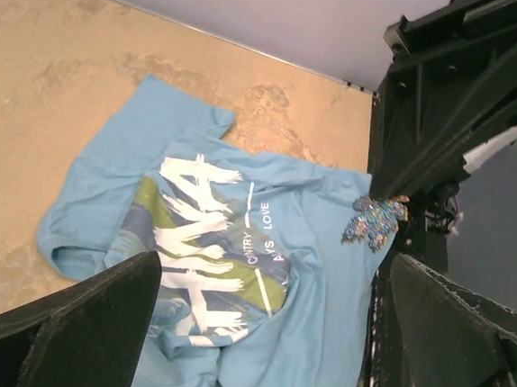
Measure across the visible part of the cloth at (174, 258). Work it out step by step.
True size ≈ 44.2 cm
Edge pixels: (54, 204), (363, 343)
Size in the image = √((363 − 54)² + (343 − 204)²) = 339 px
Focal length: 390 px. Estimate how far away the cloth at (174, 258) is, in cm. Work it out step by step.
Depth = focal length × true size / size in the image = 390 × 44.2 / 339 = 50.8 cm
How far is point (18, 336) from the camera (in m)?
0.072
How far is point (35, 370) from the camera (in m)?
0.076
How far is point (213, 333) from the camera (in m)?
0.462
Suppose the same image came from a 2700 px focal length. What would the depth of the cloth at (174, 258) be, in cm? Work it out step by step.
Depth = focal length × true size / size in the image = 2700 × 44.2 / 339 = 352.0 cm
